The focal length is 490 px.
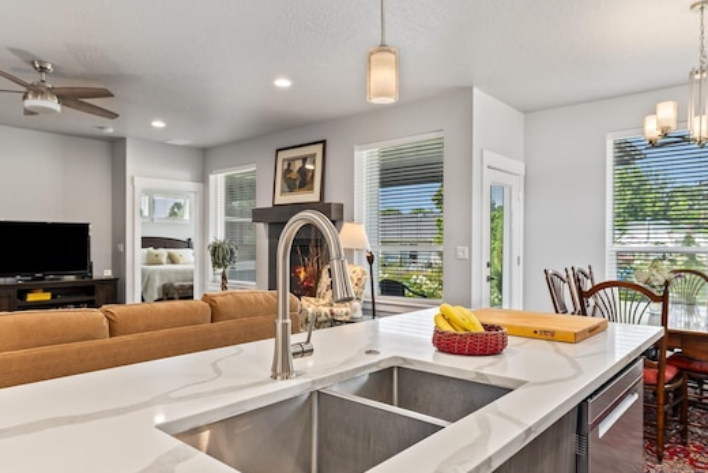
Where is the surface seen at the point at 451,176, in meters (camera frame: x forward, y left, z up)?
(4.60, -0.91, 0.56)

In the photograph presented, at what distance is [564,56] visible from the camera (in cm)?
369

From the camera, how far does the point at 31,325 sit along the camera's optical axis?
1965mm

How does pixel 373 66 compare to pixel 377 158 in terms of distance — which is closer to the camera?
pixel 373 66

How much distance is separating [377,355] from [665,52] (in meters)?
3.52

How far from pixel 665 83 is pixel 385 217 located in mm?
2800

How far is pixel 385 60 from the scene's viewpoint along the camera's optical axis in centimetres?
192

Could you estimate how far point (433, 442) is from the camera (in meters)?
0.85

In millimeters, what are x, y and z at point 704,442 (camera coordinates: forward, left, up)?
(2972, -2136, -1253)

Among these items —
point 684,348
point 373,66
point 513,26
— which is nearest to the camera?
point 373,66

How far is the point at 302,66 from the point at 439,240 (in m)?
2.08

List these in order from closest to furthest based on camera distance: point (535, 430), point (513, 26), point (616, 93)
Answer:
point (535, 430)
point (513, 26)
point (616, 93)

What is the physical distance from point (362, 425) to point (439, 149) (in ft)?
13.1

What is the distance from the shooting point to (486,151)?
15.0 ft

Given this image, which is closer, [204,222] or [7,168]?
[7,168]

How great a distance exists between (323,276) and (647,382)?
3327 mm

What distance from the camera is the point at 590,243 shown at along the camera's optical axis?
4865mm

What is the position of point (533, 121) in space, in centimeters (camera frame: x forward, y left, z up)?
(522, -190, 121)

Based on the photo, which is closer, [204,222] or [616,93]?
[616,93]

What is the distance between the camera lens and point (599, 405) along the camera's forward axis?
4.29 feet

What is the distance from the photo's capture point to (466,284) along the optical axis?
4.49m

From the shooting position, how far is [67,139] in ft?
21.0

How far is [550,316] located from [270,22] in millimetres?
2463
